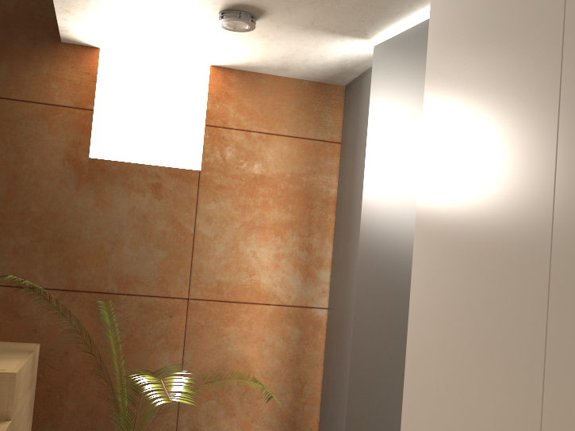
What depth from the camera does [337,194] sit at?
4105mm

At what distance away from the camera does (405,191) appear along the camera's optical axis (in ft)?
9.71

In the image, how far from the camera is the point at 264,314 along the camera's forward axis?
156 inches

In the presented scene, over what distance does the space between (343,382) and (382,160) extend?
1238 mm

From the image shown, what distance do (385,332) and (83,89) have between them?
208 cm

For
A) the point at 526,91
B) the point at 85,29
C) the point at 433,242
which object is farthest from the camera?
the point at 85,29

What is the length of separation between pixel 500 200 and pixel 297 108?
2.28 meters

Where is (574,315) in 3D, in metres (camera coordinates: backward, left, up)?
(-1.60, -0.66, -0.23)

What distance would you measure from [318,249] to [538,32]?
2.36 metres

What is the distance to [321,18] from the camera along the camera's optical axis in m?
3.13

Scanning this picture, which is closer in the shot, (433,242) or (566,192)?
(566,192)

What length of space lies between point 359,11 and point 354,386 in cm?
165

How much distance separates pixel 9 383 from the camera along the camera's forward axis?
2.68 meters

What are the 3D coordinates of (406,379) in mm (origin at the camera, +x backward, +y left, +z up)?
(-2421, -412, -570)

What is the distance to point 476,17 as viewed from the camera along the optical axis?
221cm

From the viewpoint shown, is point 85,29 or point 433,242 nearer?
point 433,242

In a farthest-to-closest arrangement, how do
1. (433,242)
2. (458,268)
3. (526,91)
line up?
(433,242) → (458,268) → (526,91)

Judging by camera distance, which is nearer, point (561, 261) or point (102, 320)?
point (561, 261)

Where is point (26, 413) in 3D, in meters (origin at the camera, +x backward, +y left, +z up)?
(-3.26, 1.21, -0.92)

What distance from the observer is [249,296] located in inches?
155

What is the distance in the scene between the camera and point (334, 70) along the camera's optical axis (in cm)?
388

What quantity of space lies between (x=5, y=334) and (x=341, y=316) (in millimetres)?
1757

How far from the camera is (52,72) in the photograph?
376 cm
